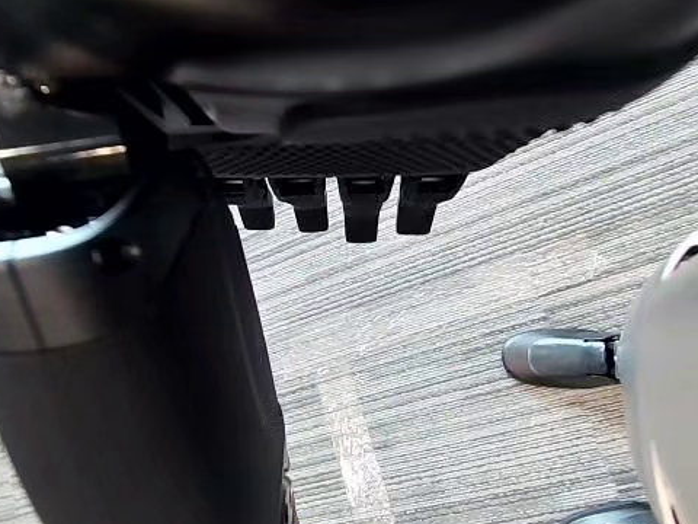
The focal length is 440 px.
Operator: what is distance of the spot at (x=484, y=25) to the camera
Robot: About 4.3 cm
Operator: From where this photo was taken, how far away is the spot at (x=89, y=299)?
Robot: About 4.3 cm
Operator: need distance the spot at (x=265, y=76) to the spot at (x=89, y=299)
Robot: About 2.9 cm
